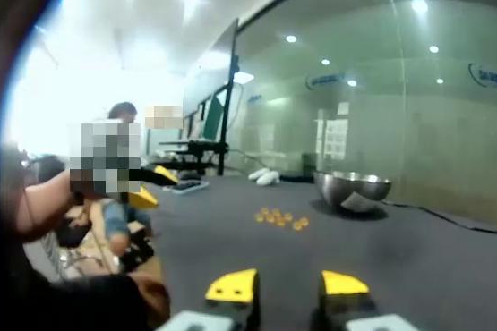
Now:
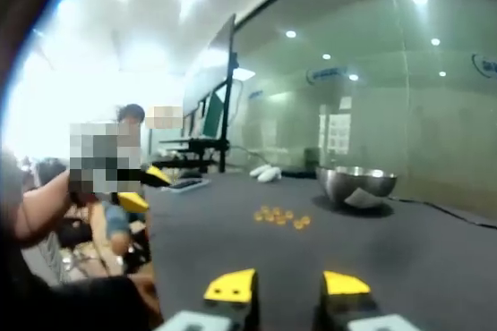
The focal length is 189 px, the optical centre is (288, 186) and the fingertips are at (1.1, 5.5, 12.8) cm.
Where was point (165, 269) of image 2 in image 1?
[171, 268]
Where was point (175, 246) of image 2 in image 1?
[178, 246]
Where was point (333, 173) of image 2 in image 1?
[330, 178]
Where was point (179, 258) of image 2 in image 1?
[182, 257]
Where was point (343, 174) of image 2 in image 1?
[340, 179]
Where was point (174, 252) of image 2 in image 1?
[177, 252]
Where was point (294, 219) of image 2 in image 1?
[293, 221]
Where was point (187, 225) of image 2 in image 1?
[191, 226]
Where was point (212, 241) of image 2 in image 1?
[217, 241]
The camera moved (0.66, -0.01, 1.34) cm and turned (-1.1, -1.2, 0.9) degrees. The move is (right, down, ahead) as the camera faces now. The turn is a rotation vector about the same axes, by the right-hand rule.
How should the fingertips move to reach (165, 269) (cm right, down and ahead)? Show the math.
Match in image 1: (171, 268)
Lens distortion: too large to triangulate
Depth by eye ≈ 15.3 cm
Right of the camera ≈ -12.9 cm
Down from the camera ≈ 8.8 cm
Offset = (right, down, depth) − fingertips = (-12.9, 8.8, 15.3) − (1.1, 5.5, 12.8) = (-14.0, 3.3, 2.5) cm
If I closed now, would that point be between the fingertips? no
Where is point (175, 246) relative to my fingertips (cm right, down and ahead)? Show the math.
Match in image 1: (178, 246)
Lens distortion: too large to triangulate
Depth by eye ≈ 20.1 cm
Right of the camera ≈ -14.3 cm
Down from the camera ≈ 7.7 cm
Offset = (right, down, depth) − fingertips = (-14.3, 7.7, 20.1) − (1.1, 5.5, 12.8) = (-15.4, 2.2, 7.3) cm
If I closed now, would that point be between the fingertips? no
